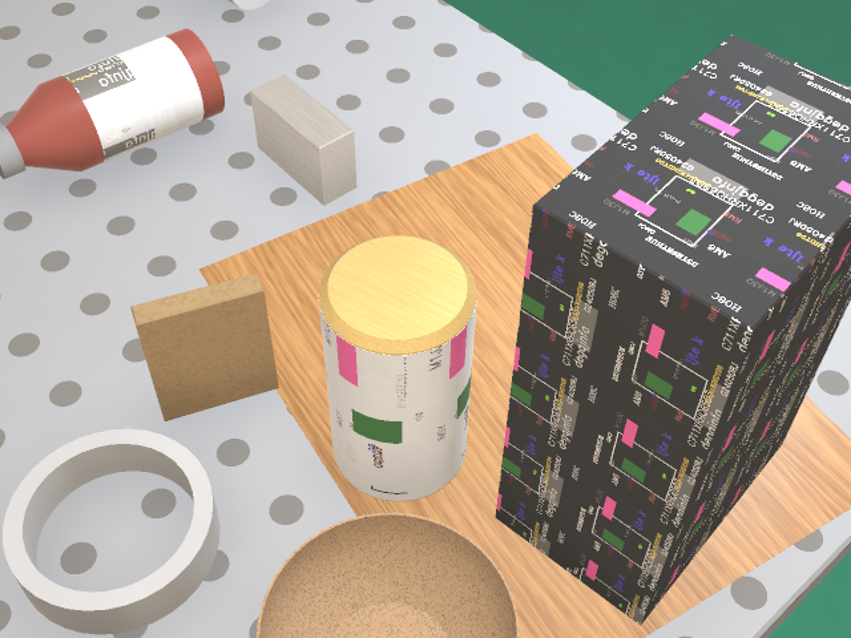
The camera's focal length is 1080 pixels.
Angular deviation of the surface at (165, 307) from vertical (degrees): 89
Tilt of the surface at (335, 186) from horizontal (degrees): 90
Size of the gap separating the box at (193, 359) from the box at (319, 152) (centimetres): 12.7
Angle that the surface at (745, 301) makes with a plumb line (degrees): 90
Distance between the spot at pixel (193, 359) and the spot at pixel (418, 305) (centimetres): 13.8
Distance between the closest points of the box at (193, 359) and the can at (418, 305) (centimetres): 4.0
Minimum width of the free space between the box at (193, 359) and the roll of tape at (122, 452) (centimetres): 2.1
